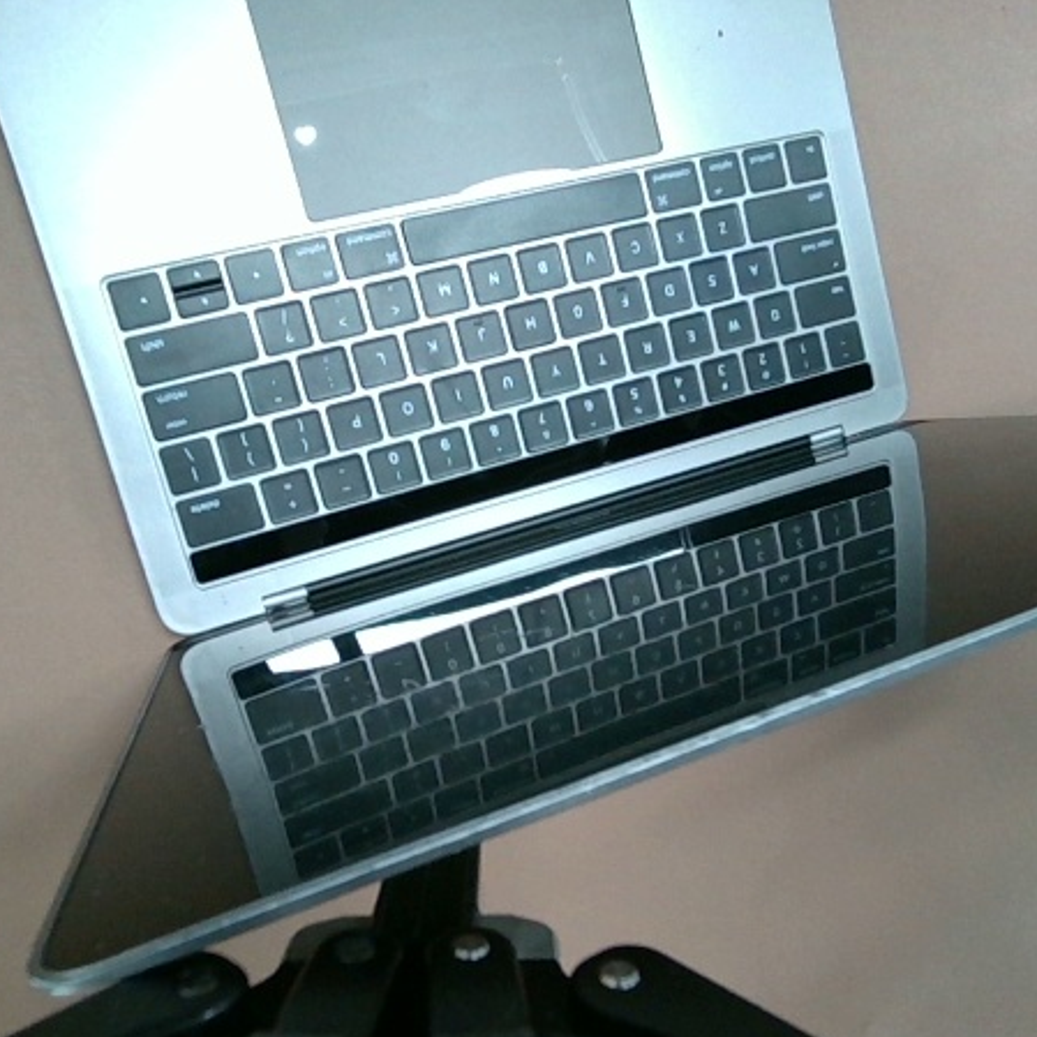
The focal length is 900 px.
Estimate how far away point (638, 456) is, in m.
0.339
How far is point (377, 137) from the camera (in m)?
0.305
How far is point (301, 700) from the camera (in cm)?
20.5
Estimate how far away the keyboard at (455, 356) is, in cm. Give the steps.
Actual span ≈ 26.9 cm
Opposite edges: (152, 432), (844, 259)
Span in pixels = √((844 - 152)² + (432 - 259)²) = 713 px
Depth = focal length · actual span / span in pixels = 900 · 26.9 / 713 = 34.0 cm
